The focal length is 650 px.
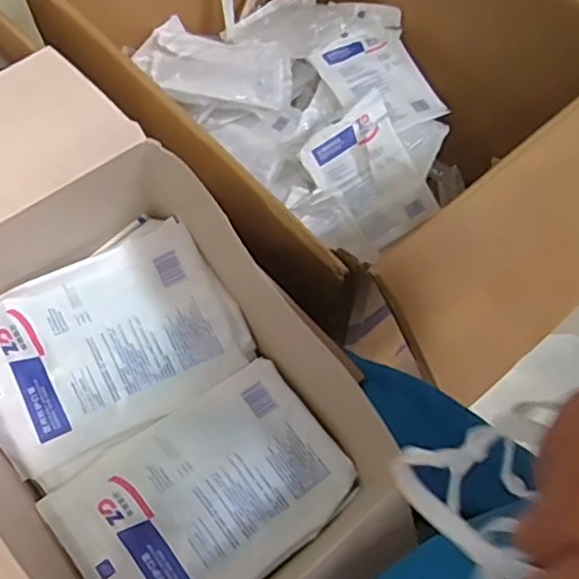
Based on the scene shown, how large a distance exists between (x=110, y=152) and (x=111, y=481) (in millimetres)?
216

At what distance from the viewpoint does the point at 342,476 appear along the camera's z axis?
0.46m

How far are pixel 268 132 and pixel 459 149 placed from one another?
0.34 meters

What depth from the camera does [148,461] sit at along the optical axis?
17.57 inches

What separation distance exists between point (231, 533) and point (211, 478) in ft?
0.13

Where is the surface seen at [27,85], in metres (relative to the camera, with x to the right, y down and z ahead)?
(-0.152, -0.117, 0.391)

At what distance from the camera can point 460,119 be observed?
105.5cm

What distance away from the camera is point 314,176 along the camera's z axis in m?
0.91

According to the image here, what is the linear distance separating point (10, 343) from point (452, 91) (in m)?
0.80

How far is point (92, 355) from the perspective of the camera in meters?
0.47

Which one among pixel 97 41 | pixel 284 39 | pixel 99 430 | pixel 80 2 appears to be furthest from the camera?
pixel 284 39

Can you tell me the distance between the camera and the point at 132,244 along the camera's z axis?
493 millimetres

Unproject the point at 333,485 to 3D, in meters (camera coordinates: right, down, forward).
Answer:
(0.032, 0.140, 0.456)

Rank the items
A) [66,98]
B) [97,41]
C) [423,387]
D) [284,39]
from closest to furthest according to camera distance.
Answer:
[66,98]
[423,387]
[97,41]
[284,39]

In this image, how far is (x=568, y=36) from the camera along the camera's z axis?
0.79m

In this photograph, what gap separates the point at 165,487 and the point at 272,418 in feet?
0.29

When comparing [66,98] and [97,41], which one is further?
[97,41]

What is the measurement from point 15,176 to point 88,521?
225 mm

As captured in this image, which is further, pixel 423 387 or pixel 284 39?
pixel 284 39

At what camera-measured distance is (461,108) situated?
1.04 metres

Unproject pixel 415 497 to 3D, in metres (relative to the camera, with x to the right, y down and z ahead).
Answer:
(0.040, 0.066, 0.202)

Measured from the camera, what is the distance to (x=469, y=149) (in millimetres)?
1084

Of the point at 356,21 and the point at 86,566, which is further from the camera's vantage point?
the point at 356,21
